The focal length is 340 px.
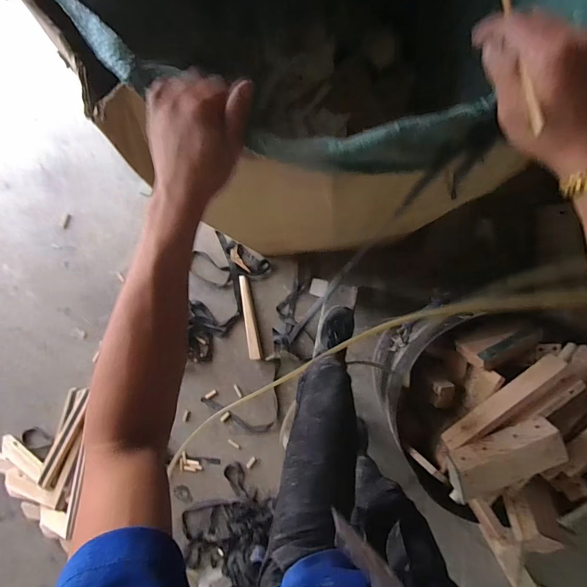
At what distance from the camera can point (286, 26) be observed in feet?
2.55

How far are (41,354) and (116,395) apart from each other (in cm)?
160.5

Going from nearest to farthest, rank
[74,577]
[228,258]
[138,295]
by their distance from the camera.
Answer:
[74,577], [138,295], [228,258]

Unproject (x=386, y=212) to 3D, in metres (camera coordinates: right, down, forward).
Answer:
(0.236, -0.204, 0.872)

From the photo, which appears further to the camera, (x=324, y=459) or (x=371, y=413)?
(x=371, y=413)

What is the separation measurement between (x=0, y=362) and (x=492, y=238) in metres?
2.08

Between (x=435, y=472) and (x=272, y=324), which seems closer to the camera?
(x=435, y=472)

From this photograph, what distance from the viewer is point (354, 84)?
0.85m

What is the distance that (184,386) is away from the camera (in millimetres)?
1408

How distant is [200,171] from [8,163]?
163.5 cm

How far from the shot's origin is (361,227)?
36.56 inches

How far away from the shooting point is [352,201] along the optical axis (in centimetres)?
90.8

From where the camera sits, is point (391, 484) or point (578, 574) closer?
point (391, 484)

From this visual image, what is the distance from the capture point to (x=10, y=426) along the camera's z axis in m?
1.55

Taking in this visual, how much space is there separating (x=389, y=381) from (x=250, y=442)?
71.8cm

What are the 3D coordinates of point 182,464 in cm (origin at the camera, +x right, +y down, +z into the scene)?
(-46.7, 72.1, 142.4)

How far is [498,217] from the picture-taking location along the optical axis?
1.19 meters

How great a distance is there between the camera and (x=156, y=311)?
296 mm

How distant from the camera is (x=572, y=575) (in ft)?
4.45

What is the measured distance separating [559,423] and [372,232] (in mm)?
614

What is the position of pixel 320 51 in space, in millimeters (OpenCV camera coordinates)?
(62, -563, 814)

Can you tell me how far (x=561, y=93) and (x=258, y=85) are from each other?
0.74 meters

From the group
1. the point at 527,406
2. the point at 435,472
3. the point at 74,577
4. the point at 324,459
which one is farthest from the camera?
the point at 435,472
